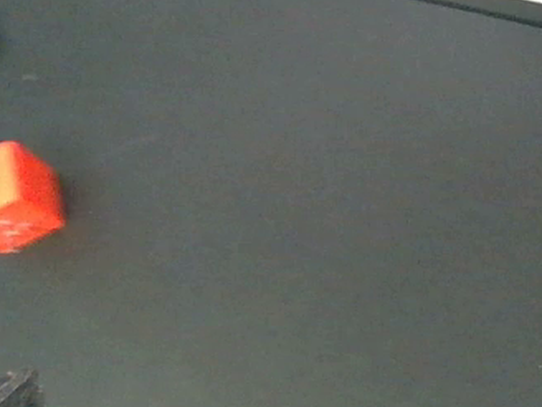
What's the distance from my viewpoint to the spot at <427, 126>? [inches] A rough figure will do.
20 in
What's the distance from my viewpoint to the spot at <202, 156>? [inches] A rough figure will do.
22 in
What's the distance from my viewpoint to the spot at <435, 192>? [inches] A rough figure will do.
19 in
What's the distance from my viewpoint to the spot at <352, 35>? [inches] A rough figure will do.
22 in
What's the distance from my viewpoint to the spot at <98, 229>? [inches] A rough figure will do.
22 in
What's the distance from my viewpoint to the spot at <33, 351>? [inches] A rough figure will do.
21 in
